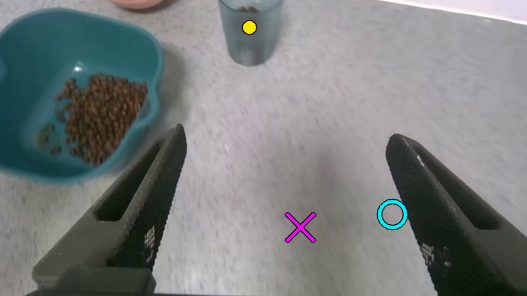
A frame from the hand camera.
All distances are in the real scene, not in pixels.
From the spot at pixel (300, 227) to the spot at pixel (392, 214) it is 4.8 inches.
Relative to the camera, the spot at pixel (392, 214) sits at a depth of 14.1 inches.
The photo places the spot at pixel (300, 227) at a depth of 13.7 inches.
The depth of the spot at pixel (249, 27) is 13.9 inches.
